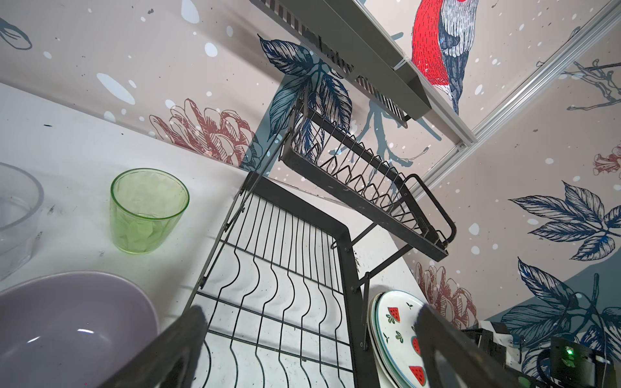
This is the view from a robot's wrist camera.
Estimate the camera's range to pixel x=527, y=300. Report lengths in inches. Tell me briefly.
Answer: Pixel x=527, y=300 appears at a camera distance of 22.0 in.
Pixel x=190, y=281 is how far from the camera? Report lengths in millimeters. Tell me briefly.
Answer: Pixel x=190, y=281 has a depth from the camera of 323 mm.
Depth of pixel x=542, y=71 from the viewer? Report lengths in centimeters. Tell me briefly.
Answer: Pixel x=542, y=71 sits 63.5 cm from the camera.
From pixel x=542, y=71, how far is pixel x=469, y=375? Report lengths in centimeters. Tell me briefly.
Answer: As the crow flies, pixel x=542, y=71 to pixel x=469, y=375 is 93.1 cm.
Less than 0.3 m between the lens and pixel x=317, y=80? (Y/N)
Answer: N
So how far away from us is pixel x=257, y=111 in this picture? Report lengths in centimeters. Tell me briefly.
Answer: From the viewpoint of this photo, pixel x=257, y=111 is 53.9 cm away.
